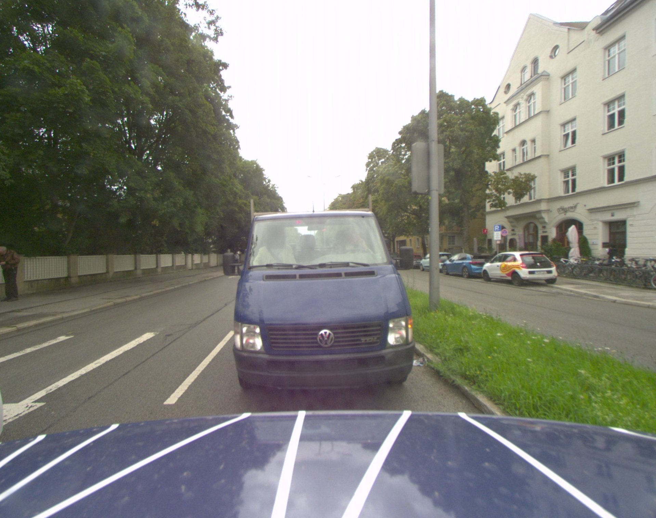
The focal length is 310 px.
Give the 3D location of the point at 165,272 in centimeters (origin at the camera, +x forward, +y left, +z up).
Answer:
(2233, 1233, -99)

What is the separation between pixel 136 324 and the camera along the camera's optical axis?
7525 mm

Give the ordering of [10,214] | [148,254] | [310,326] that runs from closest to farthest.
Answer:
[310,326] → [10,214] → [148,254]

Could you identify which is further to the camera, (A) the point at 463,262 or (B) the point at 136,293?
(A) the point at 463,262

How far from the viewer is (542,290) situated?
14167 millimetres

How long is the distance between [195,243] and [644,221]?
33.7m

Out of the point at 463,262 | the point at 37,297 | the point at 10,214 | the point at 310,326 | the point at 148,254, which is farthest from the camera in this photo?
the point at 148,254

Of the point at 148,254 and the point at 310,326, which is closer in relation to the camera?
the point at 310,326

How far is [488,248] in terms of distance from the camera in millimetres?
33174

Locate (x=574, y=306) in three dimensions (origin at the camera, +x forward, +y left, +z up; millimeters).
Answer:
(10229, -7399, -1448)

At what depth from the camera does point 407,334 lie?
2.99m

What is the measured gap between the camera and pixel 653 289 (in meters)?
12.2

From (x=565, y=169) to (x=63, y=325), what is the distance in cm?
3110

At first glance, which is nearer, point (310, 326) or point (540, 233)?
point (310, 326)

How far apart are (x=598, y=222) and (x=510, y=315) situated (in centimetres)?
1926

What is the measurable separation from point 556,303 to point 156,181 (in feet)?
51.9

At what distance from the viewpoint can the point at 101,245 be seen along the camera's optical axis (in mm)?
15314

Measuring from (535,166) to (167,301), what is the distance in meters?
29.3

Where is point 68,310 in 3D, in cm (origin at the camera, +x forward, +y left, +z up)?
(914, 823, -162)

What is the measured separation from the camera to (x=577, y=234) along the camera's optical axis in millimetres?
22239

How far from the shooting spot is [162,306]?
1009 cm

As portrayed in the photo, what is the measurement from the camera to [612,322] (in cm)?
801

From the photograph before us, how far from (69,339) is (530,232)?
107 ft
